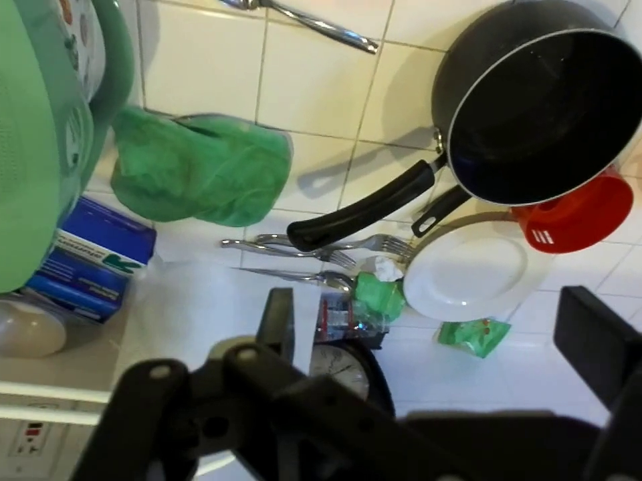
Where in the image do you see the black pot, and how far from the camera (in millimeters)? -> <546, 113>, 524 millimeters
Where in the image can you see a green packet? -> <473, 335>
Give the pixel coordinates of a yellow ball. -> not in the image
